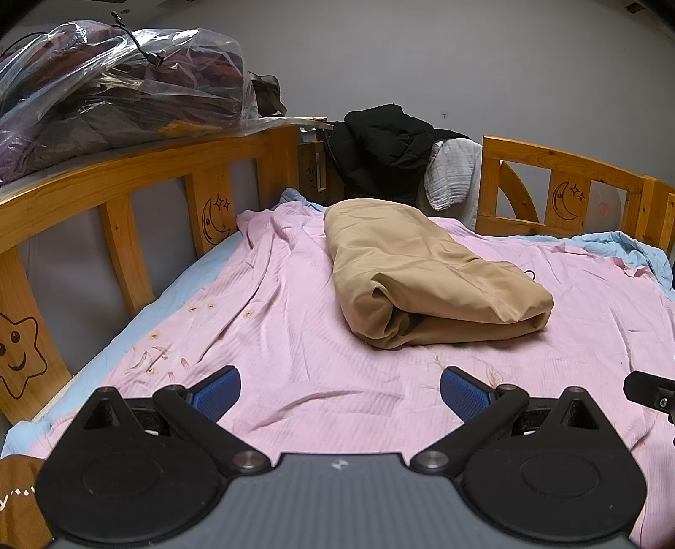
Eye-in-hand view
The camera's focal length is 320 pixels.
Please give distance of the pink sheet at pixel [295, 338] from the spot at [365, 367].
86 millimetres
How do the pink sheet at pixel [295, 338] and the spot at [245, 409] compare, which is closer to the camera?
the spot at [245, 409]
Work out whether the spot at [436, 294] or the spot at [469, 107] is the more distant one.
the spot at [469, 107]
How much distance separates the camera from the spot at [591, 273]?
513 millimetres
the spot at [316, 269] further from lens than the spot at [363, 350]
yes
